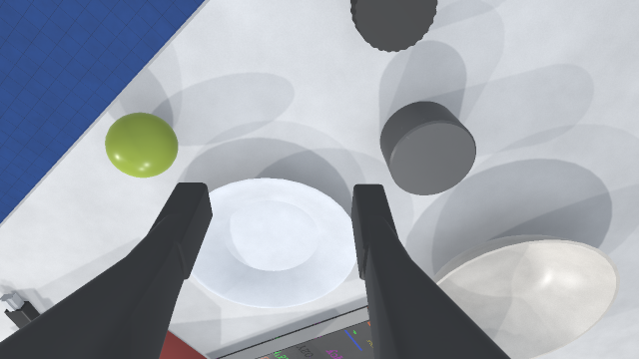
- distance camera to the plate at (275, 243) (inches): 12
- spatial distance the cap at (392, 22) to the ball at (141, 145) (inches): 6
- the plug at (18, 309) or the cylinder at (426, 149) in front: cylinder
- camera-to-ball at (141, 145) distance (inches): 8
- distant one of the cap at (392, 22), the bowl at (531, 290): bowl
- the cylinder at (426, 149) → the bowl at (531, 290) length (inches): 9
